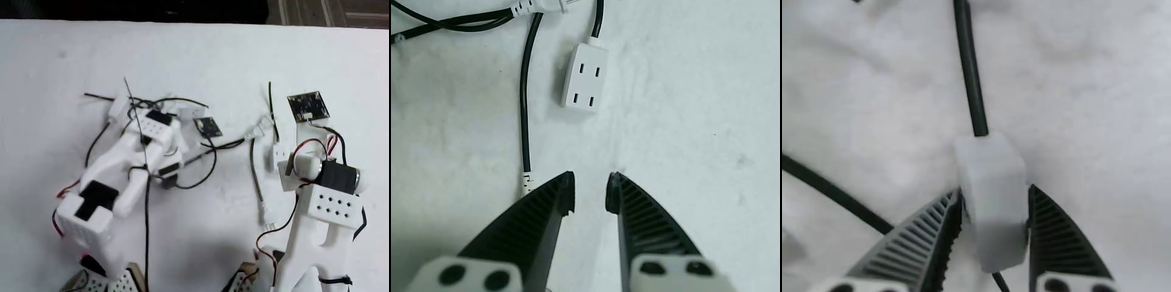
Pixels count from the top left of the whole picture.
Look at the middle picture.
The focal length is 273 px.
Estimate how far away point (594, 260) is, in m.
0.236
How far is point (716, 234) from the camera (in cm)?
25.1
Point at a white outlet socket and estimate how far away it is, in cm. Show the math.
Pixel: (584, 76)
Opposite edges: (579, 109), (591, 44)
Size in pixels = √((591 - 579)² + (109 - 44)²) = 66 px
True size ≈ 4.7 cm
Distance = focal length · true size / size in pixels = 273 · 4.7 / 66 = 19.4 cm
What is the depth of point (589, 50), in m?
0.197
